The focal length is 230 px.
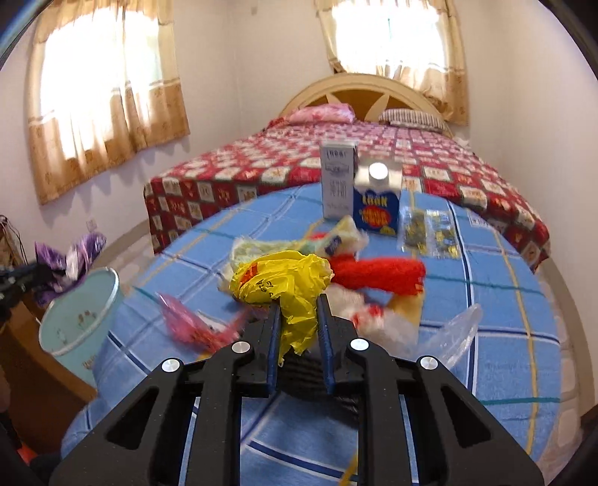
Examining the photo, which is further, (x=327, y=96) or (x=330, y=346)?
(x=327, y=96)

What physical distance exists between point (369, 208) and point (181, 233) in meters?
1.01

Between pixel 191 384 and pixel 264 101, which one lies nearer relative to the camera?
pixel 191 384

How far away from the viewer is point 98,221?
1318mm

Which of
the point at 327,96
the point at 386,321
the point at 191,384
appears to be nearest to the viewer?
the point at 191,384

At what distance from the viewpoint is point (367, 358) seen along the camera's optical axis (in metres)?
0.07

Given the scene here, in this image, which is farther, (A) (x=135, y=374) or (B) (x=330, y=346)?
(A) (x=135, y=374)

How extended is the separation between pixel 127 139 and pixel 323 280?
1.99 meters

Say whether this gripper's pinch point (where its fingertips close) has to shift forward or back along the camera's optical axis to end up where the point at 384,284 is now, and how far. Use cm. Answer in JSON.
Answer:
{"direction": "forward", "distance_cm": 6.4}

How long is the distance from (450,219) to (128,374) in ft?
1.65

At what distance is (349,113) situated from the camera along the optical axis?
1.90 m

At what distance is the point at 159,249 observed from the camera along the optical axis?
117.5 cm

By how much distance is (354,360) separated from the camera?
69 millimetres

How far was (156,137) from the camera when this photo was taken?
1.61 m

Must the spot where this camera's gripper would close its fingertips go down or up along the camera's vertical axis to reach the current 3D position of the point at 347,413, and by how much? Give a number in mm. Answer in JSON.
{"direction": "down", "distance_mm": 92}

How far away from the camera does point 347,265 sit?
8.71 inches

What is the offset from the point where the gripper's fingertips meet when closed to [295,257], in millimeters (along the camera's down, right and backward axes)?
(-29, -1, -12)

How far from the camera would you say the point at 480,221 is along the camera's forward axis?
0.32 metres

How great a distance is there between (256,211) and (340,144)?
0.653ft

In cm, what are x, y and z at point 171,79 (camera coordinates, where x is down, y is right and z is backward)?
(-156.1, -116.6, -150.6)

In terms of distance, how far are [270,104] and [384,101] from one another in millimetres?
1360

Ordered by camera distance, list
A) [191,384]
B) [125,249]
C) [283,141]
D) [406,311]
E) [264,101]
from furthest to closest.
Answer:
[264,101], [125,249], [283,141], [406,311], [191,384]

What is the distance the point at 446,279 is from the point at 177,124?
2348 mm

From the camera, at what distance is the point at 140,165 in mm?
1597

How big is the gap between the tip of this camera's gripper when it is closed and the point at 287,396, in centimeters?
9.1

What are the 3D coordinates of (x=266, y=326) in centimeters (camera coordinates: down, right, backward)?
(3.3, -1.2, -8.9)

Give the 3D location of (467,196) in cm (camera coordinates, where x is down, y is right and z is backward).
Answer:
(-12.6, 44.1, -46.3)
